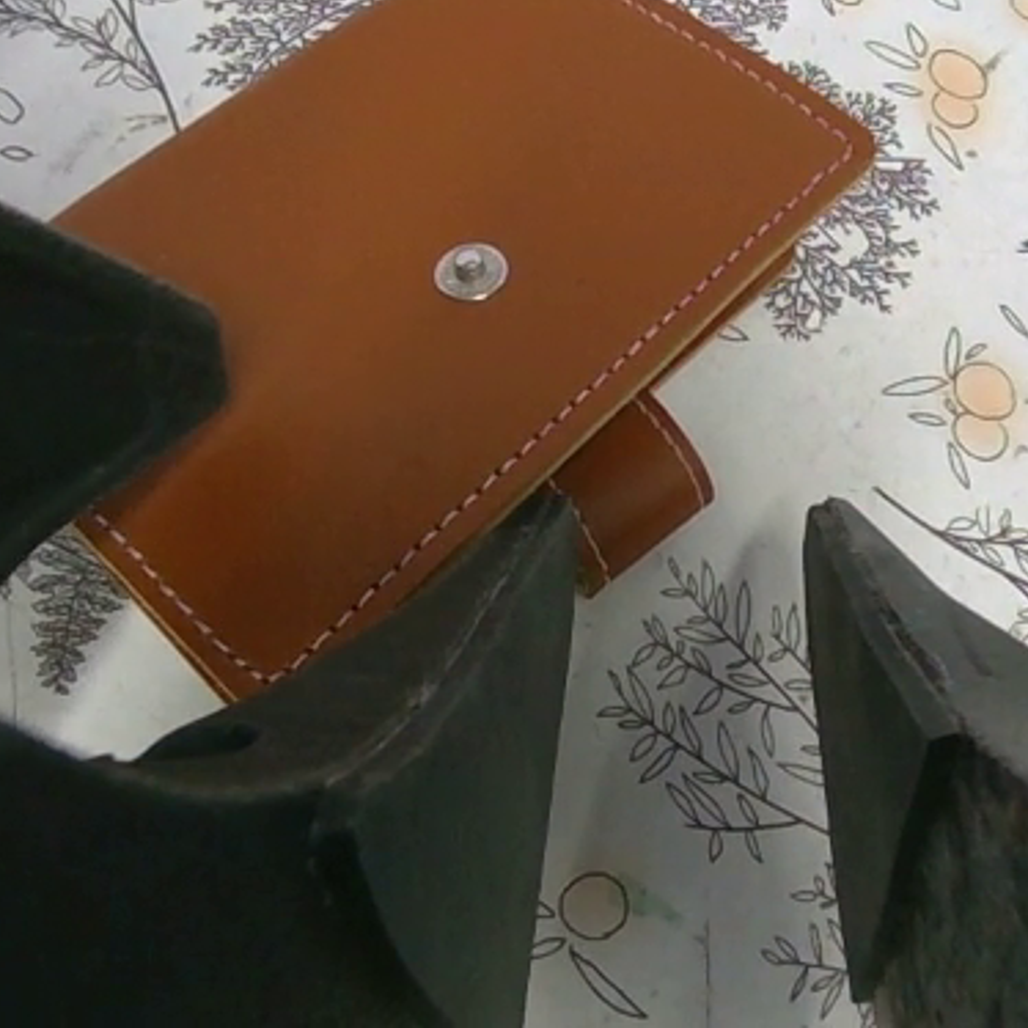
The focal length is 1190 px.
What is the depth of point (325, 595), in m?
0.126
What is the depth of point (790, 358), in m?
0.181
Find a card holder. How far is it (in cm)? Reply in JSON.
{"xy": [523, 127], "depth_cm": 15.8}
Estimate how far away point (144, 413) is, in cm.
11.6
